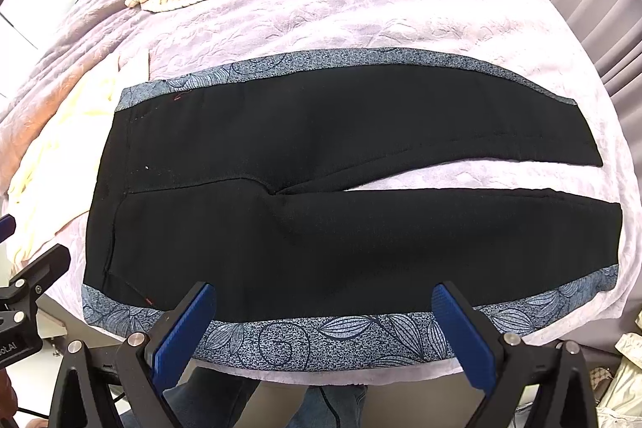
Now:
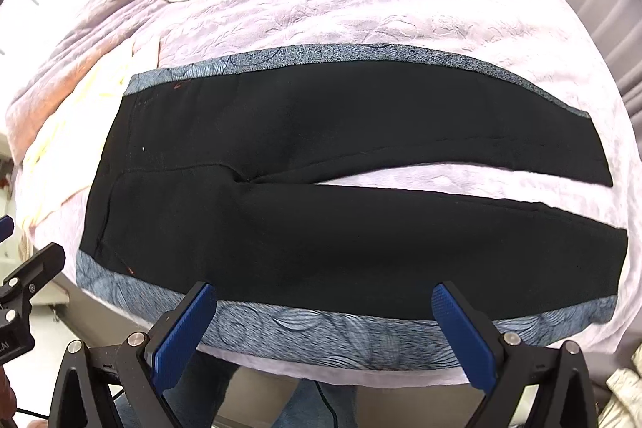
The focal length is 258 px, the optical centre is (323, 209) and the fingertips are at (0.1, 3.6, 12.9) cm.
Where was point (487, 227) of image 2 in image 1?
[507, 216]
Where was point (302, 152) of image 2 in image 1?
[327, 159]
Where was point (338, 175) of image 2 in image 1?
[368, 180]
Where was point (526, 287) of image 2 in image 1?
[543, 266]
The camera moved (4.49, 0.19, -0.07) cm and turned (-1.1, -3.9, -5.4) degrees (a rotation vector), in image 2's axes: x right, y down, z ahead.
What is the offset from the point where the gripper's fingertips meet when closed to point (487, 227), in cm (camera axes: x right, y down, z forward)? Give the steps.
In image 1: (507, 216)
Lens distortion: too large to triangulate
Depth by eye ≈ 18.3 cm
Right of the camera ≈ 13.6 cm
Down from the camera ≈ 1.5 cm
Offset = (right, down, depth) - fingertips = (13.6, 1.5, 18.3) - (0.1, 3.6, 12.9) = (13.5, -2.1, 5.4) cm
Between the fingers? no
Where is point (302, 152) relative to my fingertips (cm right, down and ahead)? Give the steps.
In image 1: (327, 159)
Lens distortion: small
Corrected for the turn = (327, 159) rotated by (1.1, 3.9, 5.4) degrees = (350, 155)
Parallax in x = 350 - 302 = 48 px
Pixels from centre = 350 - 323 = 27 px
Depth = (focal length × move right - pixels from centre × move ahead) / parallax = (258 × 4.49 - 27 × (-0.07)) / 48 = (1158.42 - (-1.89)) / 48 = 1160.31 / 48 = 24.2 cm
Right of the camera = (x - centre x) × depth / focal length = (302 - 323) × 24.2 / 258 = -2.0 cm
Down from the camera = (y - centre y) × depth / focal length = (152 - 209) × 24.2 / 258 = -5.3 cm
Offset = (right, down, depth) - fingertips = (-2.0, -5.3, 24.2) - (0.1, 3.6, 12.9) = (-2.1, -8.9, 11.3) cm
Between the fingers? no
